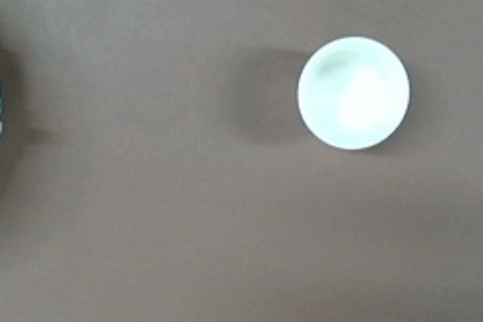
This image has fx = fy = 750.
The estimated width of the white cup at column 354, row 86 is 7.7 cm.
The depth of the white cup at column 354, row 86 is 55.4 cm.
